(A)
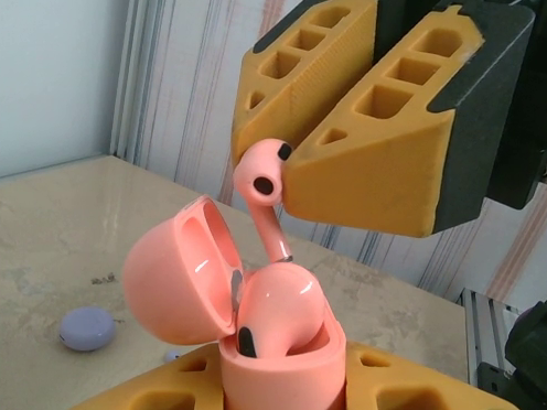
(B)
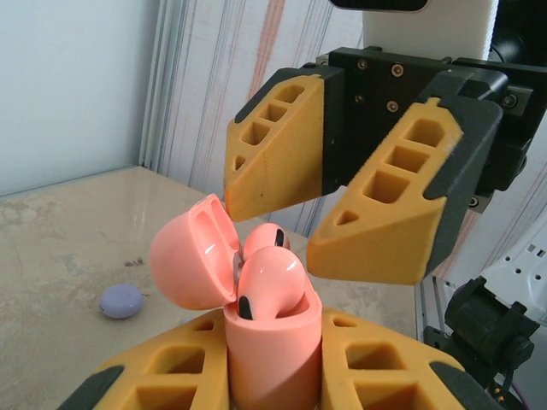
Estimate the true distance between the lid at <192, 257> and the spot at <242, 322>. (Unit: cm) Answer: 1.6
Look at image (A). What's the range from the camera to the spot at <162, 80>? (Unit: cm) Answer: 86.0
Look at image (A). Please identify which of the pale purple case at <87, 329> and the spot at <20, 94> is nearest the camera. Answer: pale purple case at <87, 329>
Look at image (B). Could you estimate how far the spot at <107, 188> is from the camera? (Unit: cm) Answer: 70.5
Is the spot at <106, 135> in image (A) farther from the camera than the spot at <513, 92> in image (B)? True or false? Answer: true
